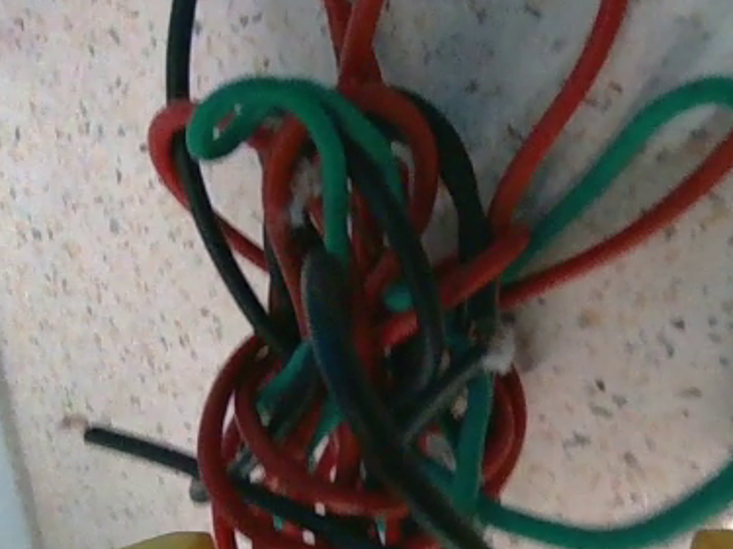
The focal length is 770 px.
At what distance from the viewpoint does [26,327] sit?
0.791 feet

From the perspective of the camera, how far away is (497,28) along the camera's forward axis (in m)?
0.103

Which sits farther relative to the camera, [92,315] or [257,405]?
[92,315]

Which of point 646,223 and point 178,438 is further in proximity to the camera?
point 178,438

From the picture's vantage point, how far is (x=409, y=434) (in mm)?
91

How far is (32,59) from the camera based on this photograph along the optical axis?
183mm

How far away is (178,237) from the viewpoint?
6.73 inches

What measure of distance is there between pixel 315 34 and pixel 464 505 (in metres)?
0.076

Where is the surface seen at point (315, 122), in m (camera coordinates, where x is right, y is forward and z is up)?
(-0.006, 0.090, 0.018)

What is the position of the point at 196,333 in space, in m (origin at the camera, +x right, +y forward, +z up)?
(-0.039, 0.180, -0.014)

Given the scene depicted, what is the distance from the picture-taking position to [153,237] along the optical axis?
0.582 feet

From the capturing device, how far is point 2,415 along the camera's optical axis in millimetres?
268

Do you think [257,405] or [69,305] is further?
[69,305]

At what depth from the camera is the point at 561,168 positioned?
104 mm

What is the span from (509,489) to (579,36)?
78 millimetres

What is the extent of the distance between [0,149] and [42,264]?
0.106 ft

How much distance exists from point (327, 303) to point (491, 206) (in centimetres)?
3.5
